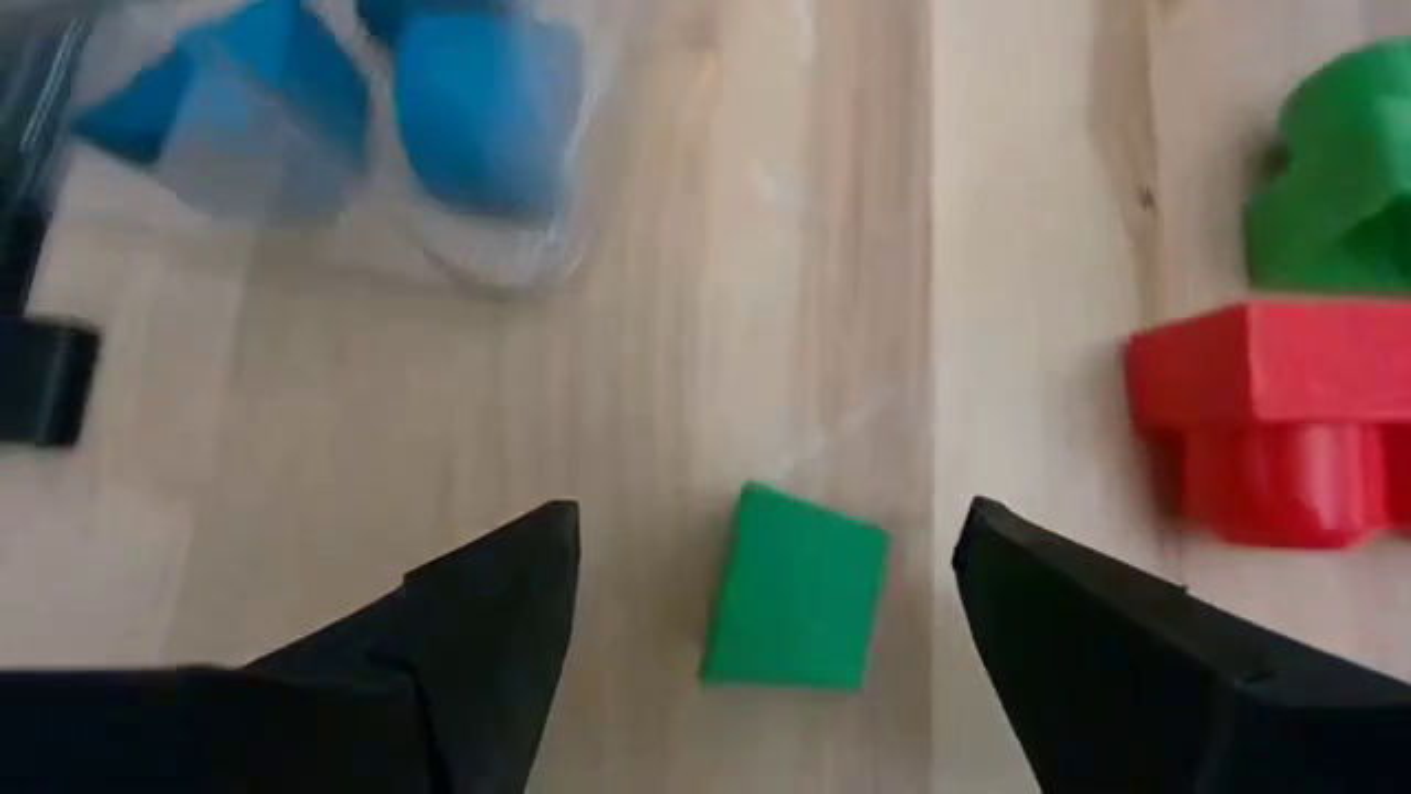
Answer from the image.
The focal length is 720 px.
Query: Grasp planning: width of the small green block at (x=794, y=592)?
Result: About 2.7cm.
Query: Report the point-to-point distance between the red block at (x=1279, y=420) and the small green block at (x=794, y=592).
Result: About 7.7cm.
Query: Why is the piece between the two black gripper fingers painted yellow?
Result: It's green, not yellow.
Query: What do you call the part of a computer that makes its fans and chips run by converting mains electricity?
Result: The power supply.
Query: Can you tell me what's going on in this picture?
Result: Two black gripper fingers are on either side of a small green block on a wooden surface, with red and green pieces to the right and a clear container with blue pieces at the upper left.
